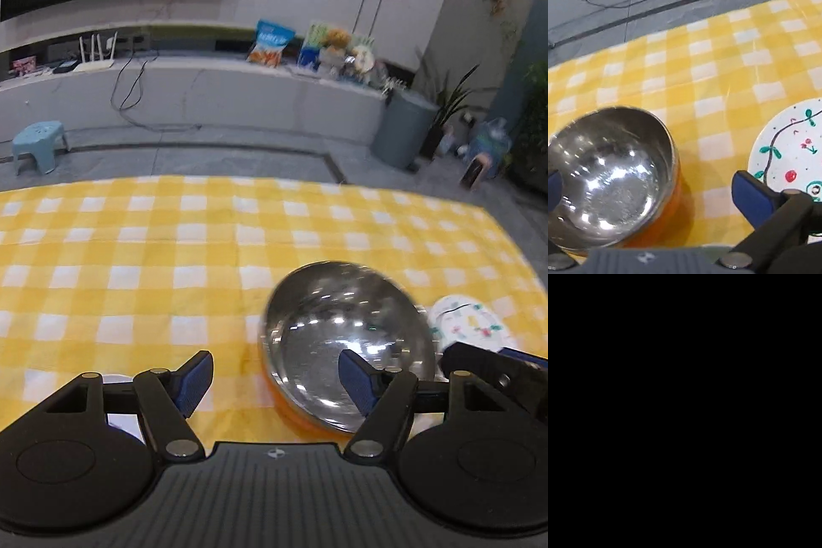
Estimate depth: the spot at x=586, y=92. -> 39.6 centimeters
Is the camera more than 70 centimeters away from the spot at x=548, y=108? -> no
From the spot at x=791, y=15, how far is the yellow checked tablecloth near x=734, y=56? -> 11.1 centimeters
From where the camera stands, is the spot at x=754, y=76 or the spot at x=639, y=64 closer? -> the spot at x=754, y=76
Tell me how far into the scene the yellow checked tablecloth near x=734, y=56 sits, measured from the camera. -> 35.7 centimeters
